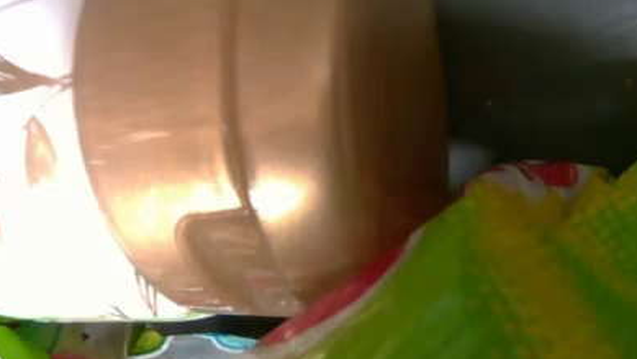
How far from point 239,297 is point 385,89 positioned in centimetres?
4.0

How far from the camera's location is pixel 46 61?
88mm

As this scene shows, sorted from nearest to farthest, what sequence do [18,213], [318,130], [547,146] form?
1. [318,130]
2. [18,213]
3. [547,146]

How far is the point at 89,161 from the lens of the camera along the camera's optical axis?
8.5cm

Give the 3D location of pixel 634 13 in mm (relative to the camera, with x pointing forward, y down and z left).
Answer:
(98, -33, -62)

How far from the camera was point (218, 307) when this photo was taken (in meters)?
0.09

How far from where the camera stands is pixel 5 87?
9.0 cm

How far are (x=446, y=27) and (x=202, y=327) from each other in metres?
0.09

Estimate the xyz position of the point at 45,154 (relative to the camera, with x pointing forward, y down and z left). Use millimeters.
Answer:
(88, -4, 42)

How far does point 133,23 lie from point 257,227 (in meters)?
0.04

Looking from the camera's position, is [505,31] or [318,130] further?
[505,31]

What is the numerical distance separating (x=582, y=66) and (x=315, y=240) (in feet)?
0.23

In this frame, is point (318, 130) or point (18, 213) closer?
point (318, 130)

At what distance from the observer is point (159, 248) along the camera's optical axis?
85 millimetres

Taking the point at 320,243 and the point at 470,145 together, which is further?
the point at 470,145

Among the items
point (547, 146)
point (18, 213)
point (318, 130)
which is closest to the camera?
point (318, 130)

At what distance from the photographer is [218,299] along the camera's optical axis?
0.09 meters

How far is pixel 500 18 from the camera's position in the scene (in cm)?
10.7

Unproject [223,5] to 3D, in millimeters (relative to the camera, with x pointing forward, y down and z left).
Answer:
(78, -24, 13)

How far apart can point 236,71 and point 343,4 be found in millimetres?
17

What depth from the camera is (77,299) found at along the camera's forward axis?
0.10m

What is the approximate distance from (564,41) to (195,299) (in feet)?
0.28

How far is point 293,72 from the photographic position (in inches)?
2.87
